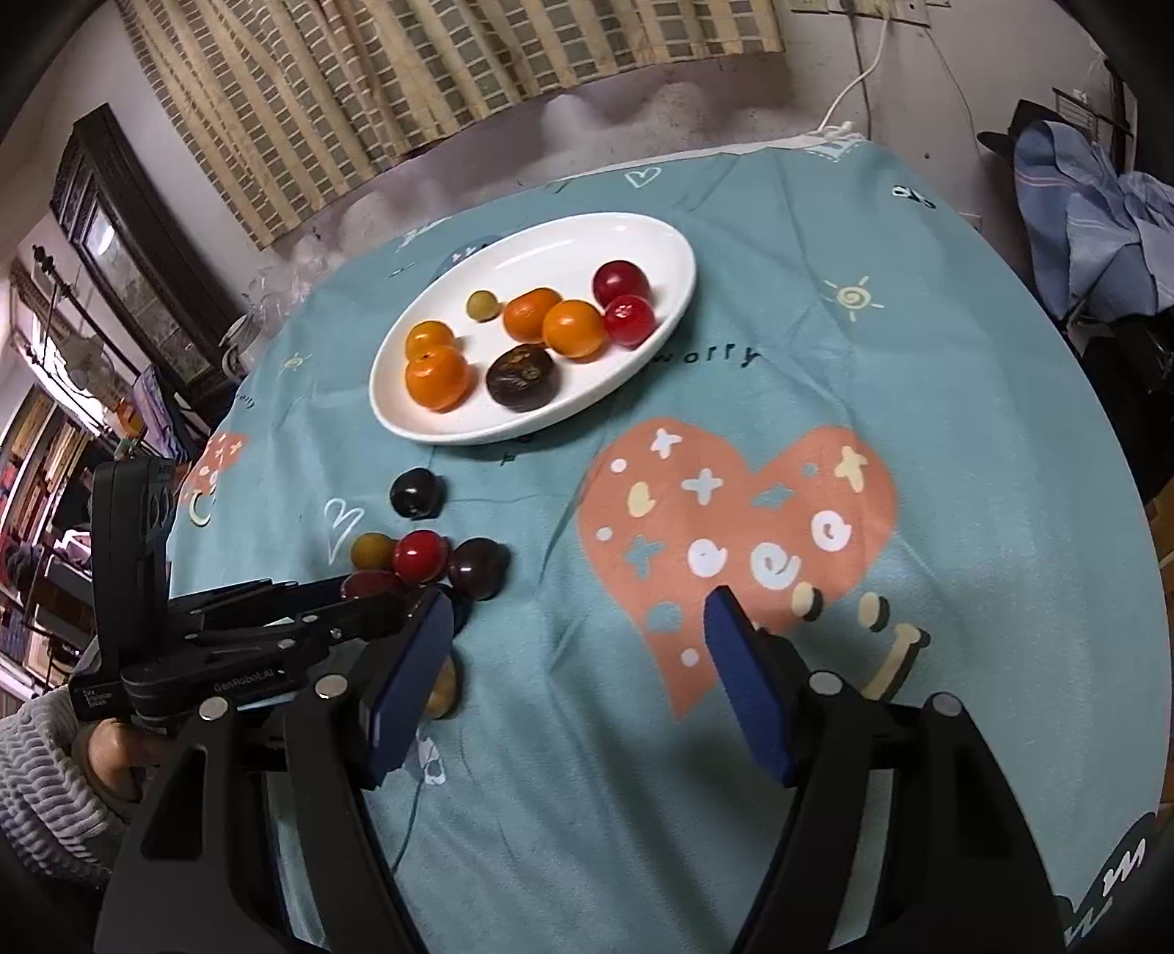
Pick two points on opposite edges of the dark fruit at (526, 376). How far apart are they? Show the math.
True size: about 4.3 cm
Endpoints: (490, 395), (554, 363)
Size in pixels = sqrt((554 - 490)^2 + (395 - 363)^2) = 72 px
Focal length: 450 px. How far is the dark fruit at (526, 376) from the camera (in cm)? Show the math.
Depth = focal length * true size / size in pixels = 450 * 4.3 / 72 = 26.9 cm
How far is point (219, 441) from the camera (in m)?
0.462
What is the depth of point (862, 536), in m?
0.161
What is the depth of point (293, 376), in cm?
45.8
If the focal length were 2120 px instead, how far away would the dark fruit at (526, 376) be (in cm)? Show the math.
Depth = focal length * true size / size in pixels = 2120 * 4.3 / 72 = 126.6 cm
